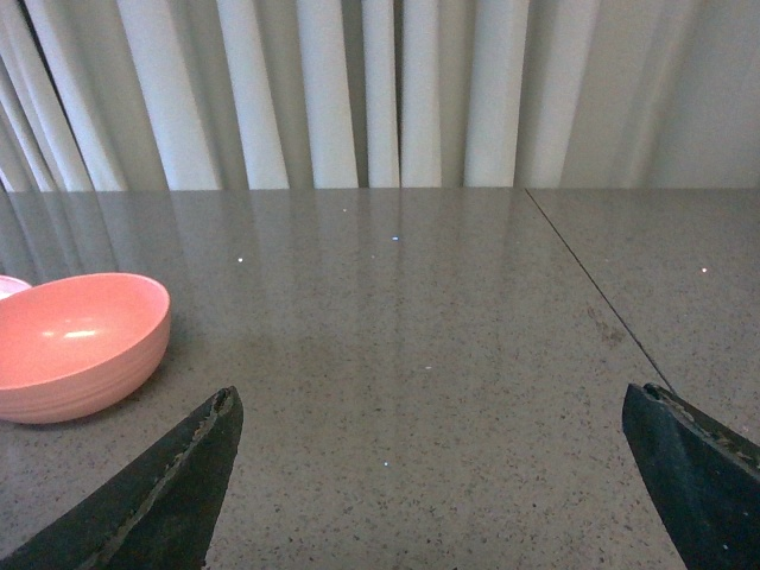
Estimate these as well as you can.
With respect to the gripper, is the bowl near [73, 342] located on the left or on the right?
left
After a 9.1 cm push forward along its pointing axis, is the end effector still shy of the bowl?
Yes.
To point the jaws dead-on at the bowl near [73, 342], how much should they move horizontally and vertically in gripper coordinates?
23.8 cm left and 13.9 cm down.
